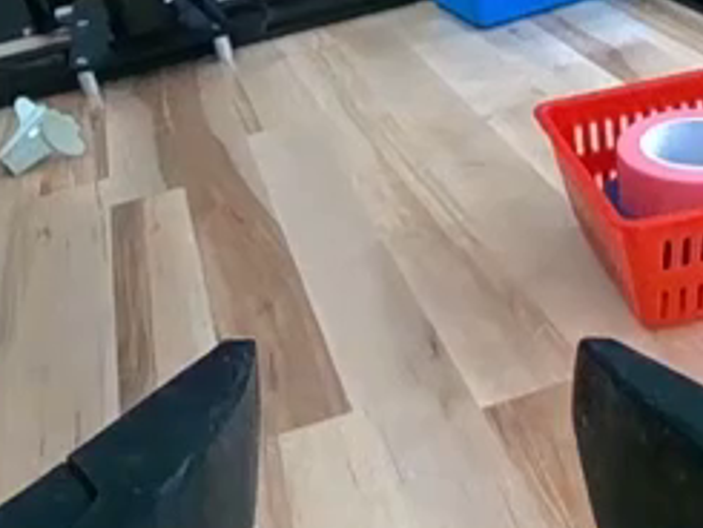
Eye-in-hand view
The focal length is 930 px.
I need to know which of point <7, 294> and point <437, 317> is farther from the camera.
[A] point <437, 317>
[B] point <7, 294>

B

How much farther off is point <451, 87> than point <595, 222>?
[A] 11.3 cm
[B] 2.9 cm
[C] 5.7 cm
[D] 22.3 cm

D

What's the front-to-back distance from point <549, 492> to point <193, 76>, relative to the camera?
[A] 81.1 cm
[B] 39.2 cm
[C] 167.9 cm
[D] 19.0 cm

B

